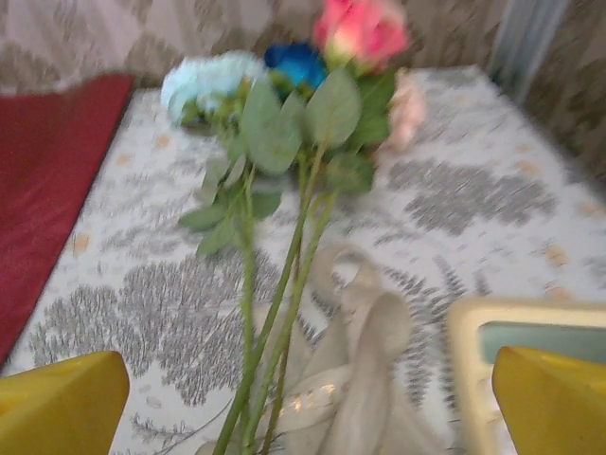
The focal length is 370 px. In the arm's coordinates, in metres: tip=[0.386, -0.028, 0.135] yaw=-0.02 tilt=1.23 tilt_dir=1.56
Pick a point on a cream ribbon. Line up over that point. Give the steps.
Cream ribbon: at (344, 407)
Going straight down, the gripper lands: below the image
Error right in the image ≈ 0.015 m
Error up in the image ≈ 0.022 m
Image right, in the arm's axes = (cos(yaw), sin(yaw)) = (cos(-0.02), sin(-0.02)) = (1.000, -0.020)
Image up, in the arm's axes = (-sin(yaw), cos(yaw)) = (0.020, 1.000)
Move = error right * image right + error up * image up = 0.015 * (1.000, -0.020) + 0.022 * (0.020, 1.000) = (0.015, 0.022) m
Goal = tip + move = (0.386, -0.028) + (0.015, 0.022) = (0.401, -0.006) m
Length of the move = sqrt(0.015^2 + 0.022^2) = 0.027 m
Already lined up (within 0.02 m)? 0.027 >= 0.02, so no
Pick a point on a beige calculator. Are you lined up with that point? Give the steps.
Beige calculator: at (483, 324)
Going straight down, the gripper lands: below the image
Error right in the image ≈ 0.091 m
Error up in the image ≈ 0.059 m
Image right, in the arm's axes = (cos(yaw), sin(yaw)) = (cos(-0.02), sin(-0.02)) = (1.000, -0.020)
Image up, in the arm's axes = (-sin(yaw), cos(yaw)) = (0.020, 1.000)
Move = error right * image right + error up * image up = 0.091 * (1.000, -0.020) + 0.059 * (0.020, 1.000) = (0.092, 0.057) m
Goal = tip + move = (0.386, -0.028) + (0.092, 0.057) = (0.478, 0.029) m
Length of the move = sqrt(0.092^2 + 0.057^2) = 0.108 m
Lined up (within 0.02 m)? 0.108 >= 0.02, so no
